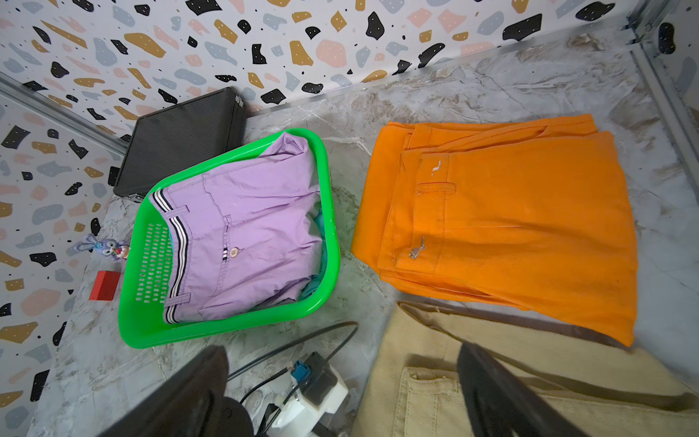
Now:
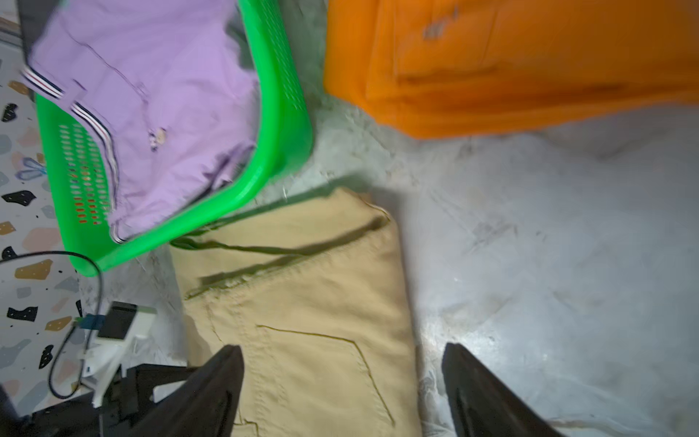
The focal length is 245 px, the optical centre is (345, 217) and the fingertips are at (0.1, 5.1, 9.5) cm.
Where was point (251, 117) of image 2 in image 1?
[311, 263]
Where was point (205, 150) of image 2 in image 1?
[279, 276]
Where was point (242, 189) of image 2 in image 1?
[312, 306]
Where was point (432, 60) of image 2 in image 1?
[412, 266]
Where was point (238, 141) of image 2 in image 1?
[303, 276]
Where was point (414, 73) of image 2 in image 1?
[405, 270]
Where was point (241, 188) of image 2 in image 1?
[311, 305]
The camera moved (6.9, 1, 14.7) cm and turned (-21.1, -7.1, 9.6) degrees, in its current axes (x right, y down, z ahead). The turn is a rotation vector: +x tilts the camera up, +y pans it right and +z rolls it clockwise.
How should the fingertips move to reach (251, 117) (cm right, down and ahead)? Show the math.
Same point in image 1: (311, 263)
Lens distortion: small
Corrected for the turn = (311, 263) rotated by (21.1, 7.1, -9.6) degrees = (342, 174)
Shift in x = 342 − 251 = 91 px
Pixels from centre = 342 − 345 = -3 px
Depth = (focal length × move right − pixels from centre × move ahead) / shift = (245 × 6.9 − (-3) × 14.7) / 91 = (1690.5 − (-44.1)) / 91 = 1734.6 / 91 = 19.1 cm
Right of the camera ≈ -7.2 cm
Down from the camera ≈ -7.2 cm
From the fingertips = (right, down, depth) − fingertips = (-7.2, -7.2, 19.1) − (0.1, 5.1, 9.5) = (-7.3, -12.3, 9.6) cm
Between the fingers? no
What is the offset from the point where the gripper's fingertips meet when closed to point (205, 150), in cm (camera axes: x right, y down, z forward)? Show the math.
Same point in image 1: (279, 276)
Lens distortion: small
Corrected for the turn = (279, 276) rotated by (21.1, 7.1, -9.6) degrees = (315, 192)
Shift in x = 315 − 205 = 110 px
Pixels from centre = 315 − 345 = -30 px
Depth = (focal length × move right − pixels from centre × move ahead) / shift = (245 × 6.9 − (-30) × 14.7) / 110 = (1690.5 − (-441)) / 110 = 2131.5 / 110 = 19.4 cm
Right of the camera ≈ -11.0 cm
Down from the camera ≈ -4.9 cm
From the fingertips = (right, down, depth) − fingertips = (-11.0, -4.9, 19.4) − (0.1, 5.1, 9.5) = (-11.1, -10.0, 9.9) cm
Between the fingers? no
